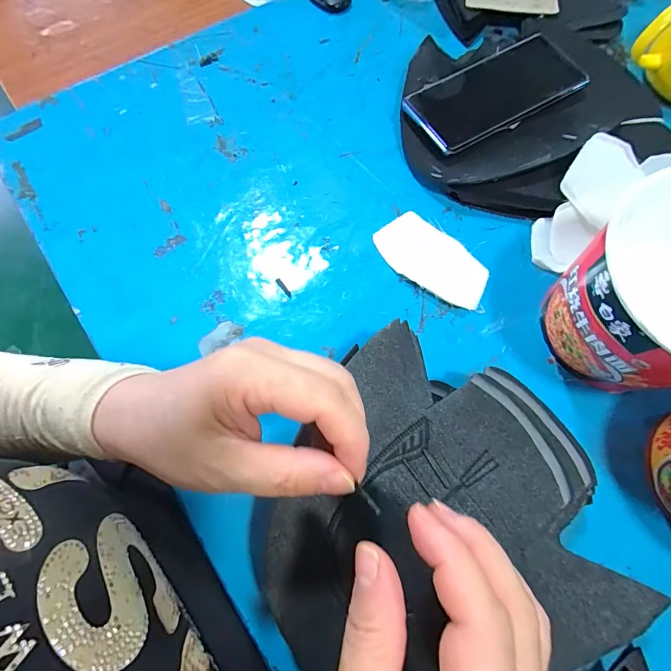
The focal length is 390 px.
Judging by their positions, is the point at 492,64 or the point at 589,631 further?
the point at 492,64

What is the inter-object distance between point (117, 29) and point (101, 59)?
4.6 centimetres

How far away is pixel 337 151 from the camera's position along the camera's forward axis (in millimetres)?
367

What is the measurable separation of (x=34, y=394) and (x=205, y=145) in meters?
0.269

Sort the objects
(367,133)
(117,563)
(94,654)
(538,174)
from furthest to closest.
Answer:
1. (367,133)
2. (538,174)
3. (117,563)
4. (94,654)

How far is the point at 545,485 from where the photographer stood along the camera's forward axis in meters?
0.235

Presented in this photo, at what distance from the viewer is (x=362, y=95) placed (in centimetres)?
38.6

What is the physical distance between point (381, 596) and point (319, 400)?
0.248 feet

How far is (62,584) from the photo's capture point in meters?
0.156

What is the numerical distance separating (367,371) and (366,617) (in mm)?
132

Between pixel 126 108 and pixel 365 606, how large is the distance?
0.451 metres

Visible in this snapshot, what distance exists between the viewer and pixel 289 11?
41.9cm

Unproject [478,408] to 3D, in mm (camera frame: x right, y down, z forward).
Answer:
(91, 46, 248)

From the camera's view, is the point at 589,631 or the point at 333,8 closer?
the point at 589,631

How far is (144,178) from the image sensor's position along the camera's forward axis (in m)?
0.355

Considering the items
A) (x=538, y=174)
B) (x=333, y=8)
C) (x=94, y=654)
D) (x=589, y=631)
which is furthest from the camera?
(x=333, y=8)

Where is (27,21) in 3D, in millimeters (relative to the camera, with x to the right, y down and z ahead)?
(-340, -346, 431)

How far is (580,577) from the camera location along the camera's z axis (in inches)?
8.70

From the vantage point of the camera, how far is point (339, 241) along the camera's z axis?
1.106 ft

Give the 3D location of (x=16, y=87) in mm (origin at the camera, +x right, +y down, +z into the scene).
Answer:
(-326, -253, 399)

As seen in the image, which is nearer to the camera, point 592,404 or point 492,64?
point 592,404

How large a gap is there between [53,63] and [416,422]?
51.2 centimetres

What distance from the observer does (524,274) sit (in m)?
0.327
